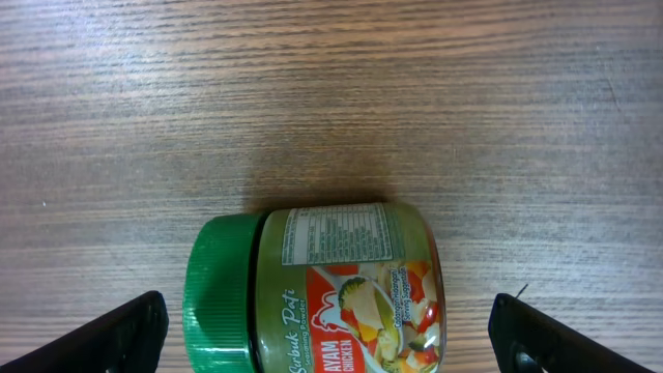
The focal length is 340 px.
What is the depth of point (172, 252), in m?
0.173
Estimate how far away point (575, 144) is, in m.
0.143
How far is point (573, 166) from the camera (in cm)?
14.6
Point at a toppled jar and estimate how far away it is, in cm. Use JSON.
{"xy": [314, 293], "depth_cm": 10.1}
